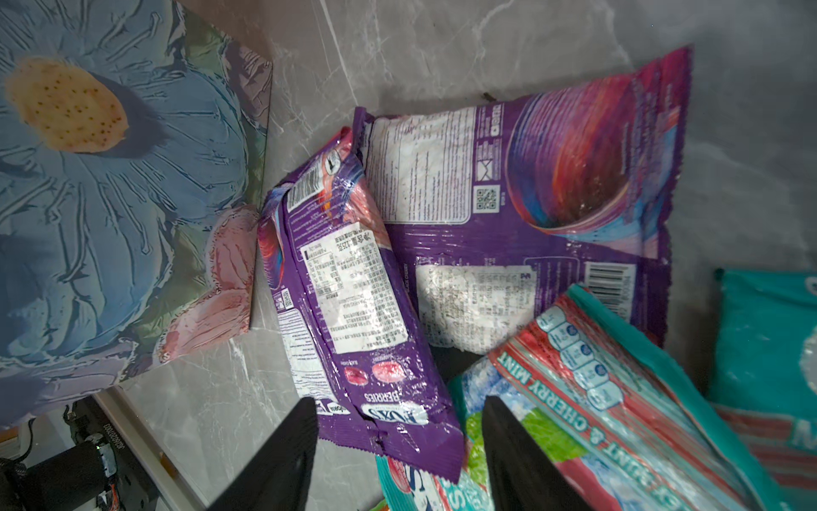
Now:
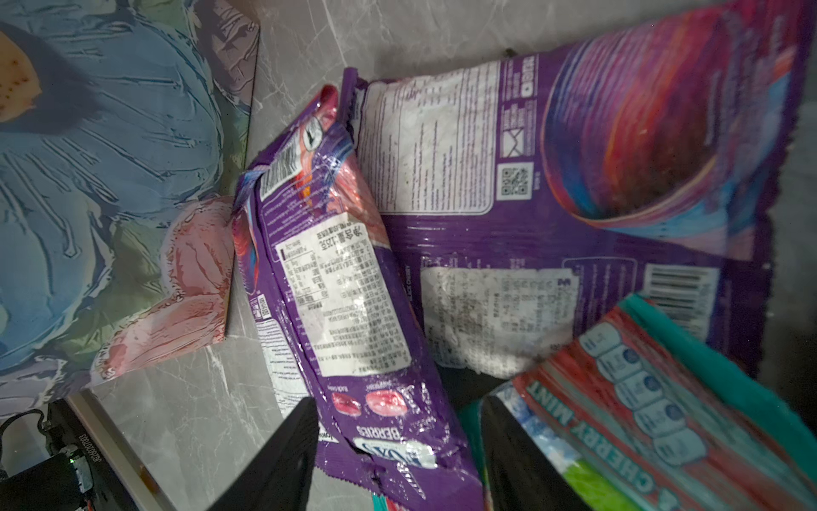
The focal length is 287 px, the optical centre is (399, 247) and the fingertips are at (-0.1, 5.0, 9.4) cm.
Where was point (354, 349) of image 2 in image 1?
[363, 329]
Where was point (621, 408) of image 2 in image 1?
[564, 369]
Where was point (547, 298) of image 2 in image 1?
[513, 288]
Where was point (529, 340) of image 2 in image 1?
[500, 322]
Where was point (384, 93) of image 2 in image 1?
[388, 127]
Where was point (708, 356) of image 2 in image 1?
[624, 329]
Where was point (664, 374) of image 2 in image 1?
[595, 343]
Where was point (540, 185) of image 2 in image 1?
[505, 202]
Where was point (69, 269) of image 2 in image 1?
[145, 264]
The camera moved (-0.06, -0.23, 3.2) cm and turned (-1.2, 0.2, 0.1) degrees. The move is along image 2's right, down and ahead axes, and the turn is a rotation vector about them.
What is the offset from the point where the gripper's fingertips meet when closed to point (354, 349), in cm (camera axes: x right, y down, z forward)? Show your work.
In image 1: (363, 329)
Lens distortion: small
Corrected for the turn = (363, 329) rotated by (1.2, -0.2, -0.1) degrees = (362, 323)
Parallax in y = 323 − 349 = -26 px
Pixels from centre = 323 − 247 = 76 px
Depth = (focal length × move down − pixels from centre × move ahead) / parallax = (287 × (-0.23) − 76 × 3.2) / (-26) = (-66.01 − 243.2) / (-26) = -309.21 / (-26) = 11.9 cm
Right of the camera ≈ -1.8 cm
Down from the camera ≈ 4.0 cm
From the fingertips = (right, down, depth) − fingertips = (-1.8, 4.0, 11.9) − (-0.1, 5.0, 9.4) = (-1.7, -1.0, 2.5) cm
Between the fingers? no
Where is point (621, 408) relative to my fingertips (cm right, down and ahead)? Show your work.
In image 1: (564, 369)
Lens distortion: small
Corrected for the turn = (564, 369) rotated by (1.2, -0.2, -0.1) degrees = (561, 361)
Parallax in x = 561 − 621 = -60 px
Pixels from centre = 561 − 399 = 162 px
Depth = (focal length × move right − pixels from centre × move ahead) / parallax = (287 × (-0.06) − 162 × 3.2) / (-60) = (-17.22 − 518.4) / (-60) = -535.62 / (-60) = 8.9 cm
Right of the camera ≈ 6.9 cm
Down from the camera ≈ 4.7 cm
From the fingertips = (right, down, depth) − fingertips = (6.9, 4.7, 8.9) − (-0.1, 5.0, 9.4) = (7.0, -0.3, -0.5) cm
Between the fingers? no
